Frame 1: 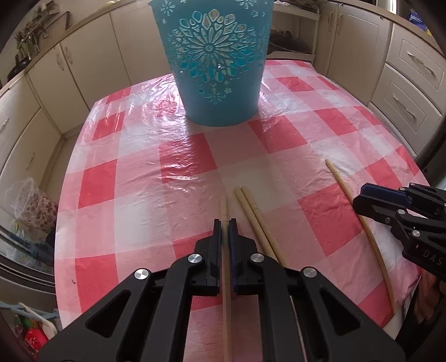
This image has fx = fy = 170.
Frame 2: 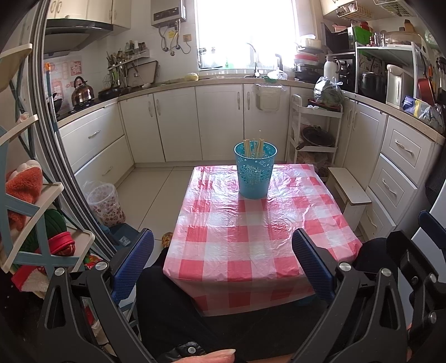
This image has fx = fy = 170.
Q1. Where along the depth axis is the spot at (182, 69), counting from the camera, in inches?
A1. 60.8in

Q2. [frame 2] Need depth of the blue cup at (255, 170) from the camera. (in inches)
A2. 19.2in

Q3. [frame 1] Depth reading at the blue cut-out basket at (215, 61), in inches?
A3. 4.9in

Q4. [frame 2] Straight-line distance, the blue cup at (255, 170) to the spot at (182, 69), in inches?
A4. 65.6in

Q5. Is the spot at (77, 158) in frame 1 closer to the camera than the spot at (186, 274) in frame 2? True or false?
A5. true

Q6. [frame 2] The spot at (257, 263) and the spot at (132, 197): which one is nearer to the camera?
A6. the spot at (257, 263)

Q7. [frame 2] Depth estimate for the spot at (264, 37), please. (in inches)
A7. 52.0in

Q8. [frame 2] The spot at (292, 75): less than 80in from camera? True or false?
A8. true

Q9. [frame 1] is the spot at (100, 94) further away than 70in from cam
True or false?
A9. false

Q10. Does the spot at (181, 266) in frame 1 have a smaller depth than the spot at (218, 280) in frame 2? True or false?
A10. true

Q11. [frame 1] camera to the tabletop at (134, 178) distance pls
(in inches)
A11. 6.4in

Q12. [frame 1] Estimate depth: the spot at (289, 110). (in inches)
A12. 8.5in

